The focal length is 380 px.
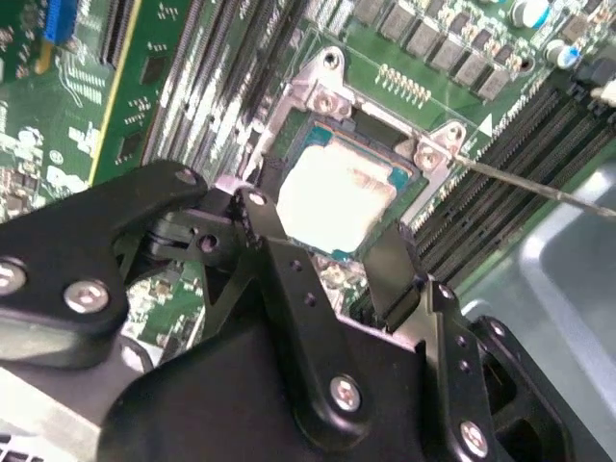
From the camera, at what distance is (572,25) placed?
12.6 cm

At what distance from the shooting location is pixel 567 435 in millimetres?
82

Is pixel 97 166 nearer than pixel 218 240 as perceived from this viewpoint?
No

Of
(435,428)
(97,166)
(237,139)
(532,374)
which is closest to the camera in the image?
(435,428)

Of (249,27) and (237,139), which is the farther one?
(237,139)

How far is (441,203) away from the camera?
6.59 inches

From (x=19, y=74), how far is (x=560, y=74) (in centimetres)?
18.1

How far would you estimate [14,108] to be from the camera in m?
0.147

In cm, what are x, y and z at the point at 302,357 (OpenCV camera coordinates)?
(-0.1, 2.2, 6.5)

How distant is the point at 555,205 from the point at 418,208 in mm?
61

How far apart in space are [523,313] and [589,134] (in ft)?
0.254

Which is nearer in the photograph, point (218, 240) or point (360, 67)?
point (218, 240)

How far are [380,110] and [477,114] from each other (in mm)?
38

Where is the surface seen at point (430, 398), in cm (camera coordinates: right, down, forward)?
(2.5, 3.3, 7.5)

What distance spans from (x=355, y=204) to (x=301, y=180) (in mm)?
25

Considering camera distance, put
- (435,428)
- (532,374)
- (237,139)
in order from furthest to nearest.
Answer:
(237,139), (532,374), (435,428)

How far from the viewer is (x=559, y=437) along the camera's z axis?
81 millimetres

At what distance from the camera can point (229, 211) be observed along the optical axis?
0.109 m

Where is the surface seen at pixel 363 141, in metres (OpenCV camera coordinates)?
(0.022, -0.034, 0.148)

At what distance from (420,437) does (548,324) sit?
0.370 ft

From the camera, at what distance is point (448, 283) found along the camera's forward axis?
192mm

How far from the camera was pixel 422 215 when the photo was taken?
0.560 feet

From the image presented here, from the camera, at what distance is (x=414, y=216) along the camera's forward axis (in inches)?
6.72
